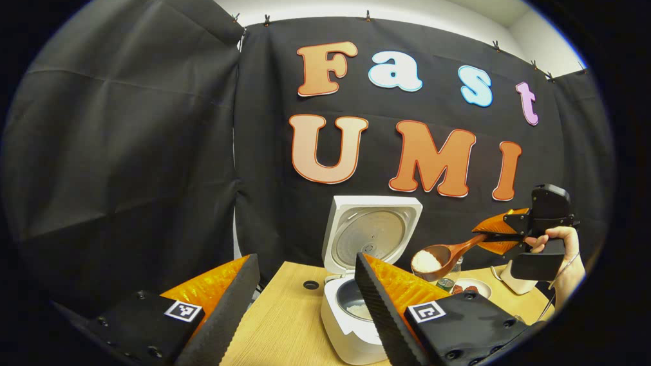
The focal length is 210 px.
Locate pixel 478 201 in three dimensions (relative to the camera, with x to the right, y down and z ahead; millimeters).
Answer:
(677, 97, 720)

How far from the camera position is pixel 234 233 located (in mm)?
929

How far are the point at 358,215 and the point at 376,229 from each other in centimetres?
7.6

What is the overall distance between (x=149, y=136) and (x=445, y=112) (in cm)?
106.2

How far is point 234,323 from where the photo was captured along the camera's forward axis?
0.262ft

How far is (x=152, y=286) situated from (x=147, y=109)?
0.655 metres

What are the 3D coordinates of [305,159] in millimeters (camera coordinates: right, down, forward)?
(-81, -108, 836)

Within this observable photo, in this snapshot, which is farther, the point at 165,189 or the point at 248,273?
the point at 165,189

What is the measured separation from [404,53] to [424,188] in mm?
672

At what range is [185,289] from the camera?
8.1 cm

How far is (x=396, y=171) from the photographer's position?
0.766m

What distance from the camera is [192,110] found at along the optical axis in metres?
0.583

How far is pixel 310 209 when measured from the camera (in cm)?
88.2

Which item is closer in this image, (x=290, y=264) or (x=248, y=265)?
(x=248, y=265)

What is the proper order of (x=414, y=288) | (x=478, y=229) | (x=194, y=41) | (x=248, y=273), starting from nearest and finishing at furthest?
(x=414, y=288) < (x=248, y=273) < (x=478, y=229) < (x=194, y=41)

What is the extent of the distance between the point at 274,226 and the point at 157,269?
0.603 metres

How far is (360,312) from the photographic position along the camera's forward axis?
0.425 metres

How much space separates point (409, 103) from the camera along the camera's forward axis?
0.724 m

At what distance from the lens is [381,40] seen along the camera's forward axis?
2.306ft

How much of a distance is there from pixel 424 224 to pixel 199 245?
3.008 feet

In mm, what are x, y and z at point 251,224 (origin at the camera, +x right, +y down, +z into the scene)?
(-358, 232, 941)

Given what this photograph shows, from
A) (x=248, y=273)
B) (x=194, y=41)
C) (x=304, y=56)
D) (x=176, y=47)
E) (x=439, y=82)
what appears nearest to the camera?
(x=248, y=273)
